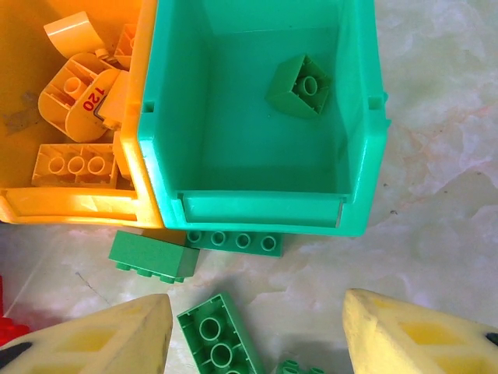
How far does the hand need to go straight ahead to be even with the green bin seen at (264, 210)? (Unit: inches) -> 3.3
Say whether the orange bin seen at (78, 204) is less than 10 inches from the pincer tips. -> Yes
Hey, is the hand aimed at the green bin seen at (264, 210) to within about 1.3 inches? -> Yes
